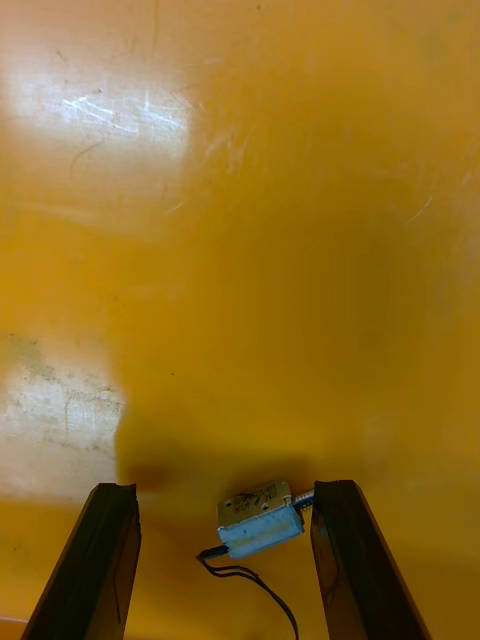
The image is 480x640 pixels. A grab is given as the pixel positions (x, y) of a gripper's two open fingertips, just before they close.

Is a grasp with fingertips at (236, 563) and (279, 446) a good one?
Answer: Yes

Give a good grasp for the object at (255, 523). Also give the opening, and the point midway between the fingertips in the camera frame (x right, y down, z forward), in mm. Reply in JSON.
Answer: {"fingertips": [[234, 464], [284, 551]], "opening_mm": 34, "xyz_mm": [8, 55, 107]}

